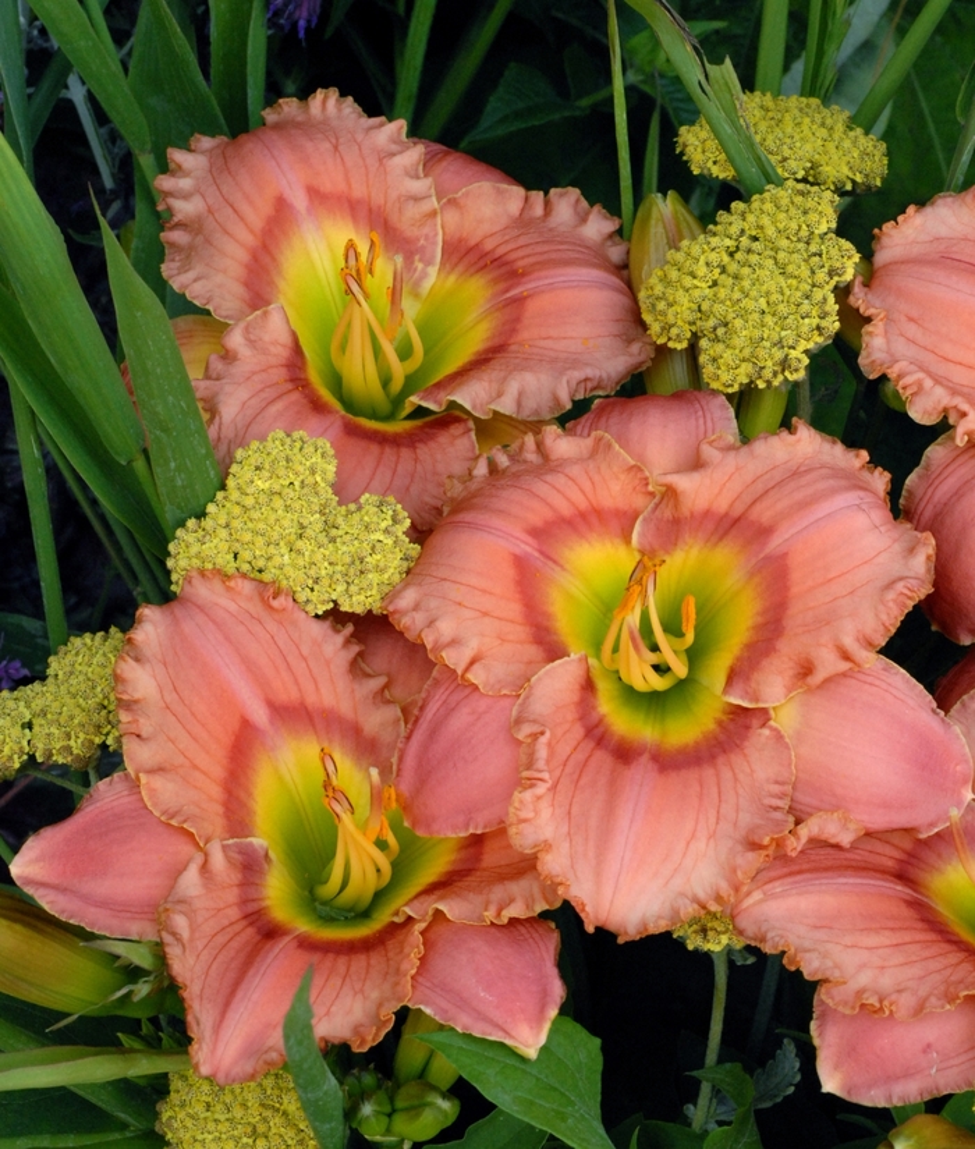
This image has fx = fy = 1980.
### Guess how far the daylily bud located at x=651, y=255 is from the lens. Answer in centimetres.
51.5

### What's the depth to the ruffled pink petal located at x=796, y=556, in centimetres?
47.5

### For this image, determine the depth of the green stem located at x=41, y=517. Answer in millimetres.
533

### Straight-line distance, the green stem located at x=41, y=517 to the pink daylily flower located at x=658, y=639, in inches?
6.8

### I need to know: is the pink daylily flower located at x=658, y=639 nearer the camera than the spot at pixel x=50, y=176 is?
Yes

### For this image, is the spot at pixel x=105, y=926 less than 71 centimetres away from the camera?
Yes

